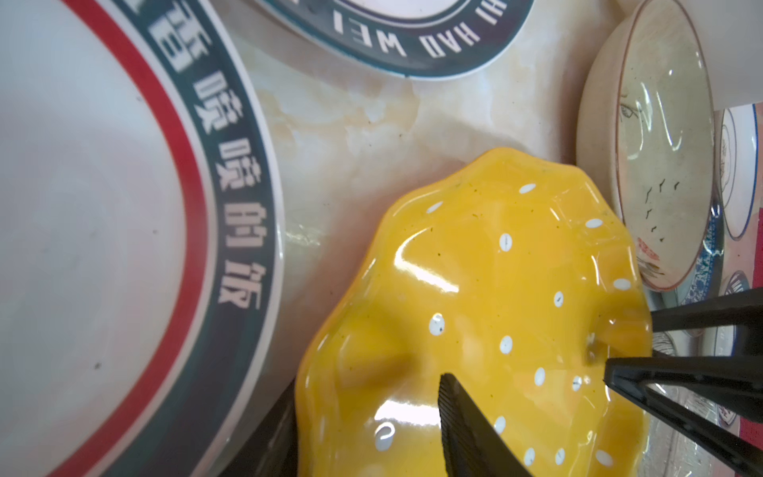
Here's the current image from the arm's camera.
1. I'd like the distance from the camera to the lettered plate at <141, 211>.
7.2cm
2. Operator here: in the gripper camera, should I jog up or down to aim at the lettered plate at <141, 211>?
up
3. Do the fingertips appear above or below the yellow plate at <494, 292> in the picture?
below
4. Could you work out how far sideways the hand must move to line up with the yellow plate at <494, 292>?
5.5cm right
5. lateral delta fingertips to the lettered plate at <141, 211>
6.4cm left
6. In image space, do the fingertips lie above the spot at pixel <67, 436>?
yes
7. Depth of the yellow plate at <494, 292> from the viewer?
12.4cm
